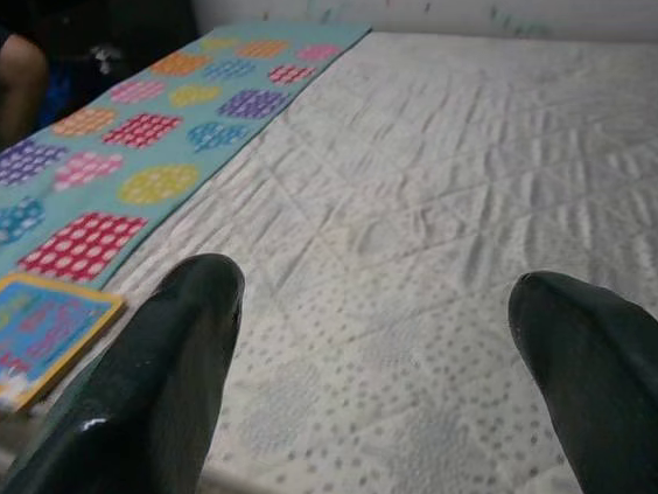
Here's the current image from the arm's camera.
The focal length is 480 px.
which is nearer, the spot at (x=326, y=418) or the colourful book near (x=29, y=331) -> the spot at (x=326, y=418)
